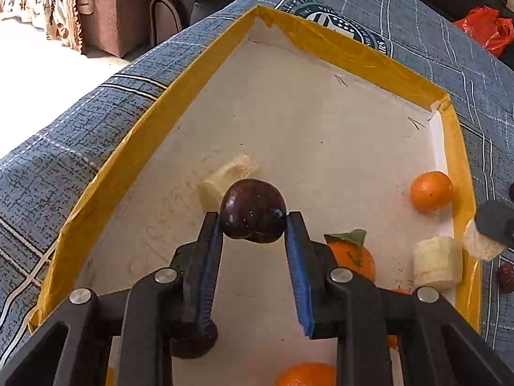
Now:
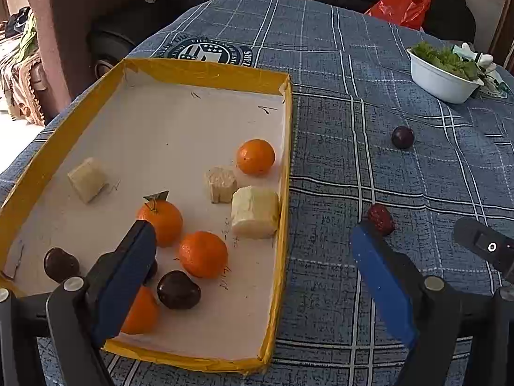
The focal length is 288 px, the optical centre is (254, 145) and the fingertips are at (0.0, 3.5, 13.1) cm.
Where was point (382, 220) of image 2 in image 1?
[509, 279]
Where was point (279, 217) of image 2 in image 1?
[466, 277]
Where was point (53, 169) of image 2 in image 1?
[154, 146]
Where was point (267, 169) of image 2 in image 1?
[440, 208]
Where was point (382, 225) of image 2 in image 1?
[510, 286]
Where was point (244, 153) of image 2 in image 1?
[425, 186]
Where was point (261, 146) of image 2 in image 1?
[445, 183]
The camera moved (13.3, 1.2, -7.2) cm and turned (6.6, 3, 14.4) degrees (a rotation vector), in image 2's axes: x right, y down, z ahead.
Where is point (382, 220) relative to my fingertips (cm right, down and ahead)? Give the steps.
Same point in image 1: (509, 279)
Lens distortion: too large to triangulate
Depth by eye ≈ 22.9 cm
Right of the camera ≈ 11.3 cm
Down from the camera ≈ 6.7 cm
From the fingertips = (right, down, depth) − fingertips = (11.3, 6.7, 22.9) − (0.0, 3.5, 13.1) = (11.3, 3.2, 9.8) cm
Between the fingers? no
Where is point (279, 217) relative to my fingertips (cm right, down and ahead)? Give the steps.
Same point in image 1: (466, 277)
Lens distortion: too large to triangulate
Depth by eye ≈ 21.1 cm
Right of the camera = (x − centre x) × depth / focal length = (279 − 254) × 21.1 / 288 = 1.8 cm
Down from the camera = (y − centre y) × depth / focal length = (217 − 145) × 21.1 / 288 = 5.3 cm
From the fingertips = (right, down, depth) − fingertips = (1.8, 5.3, 21.1) − (0.0, 3.5, 13.1) = (1.8, 1.8, 8.0) cm
Between the fingers? no
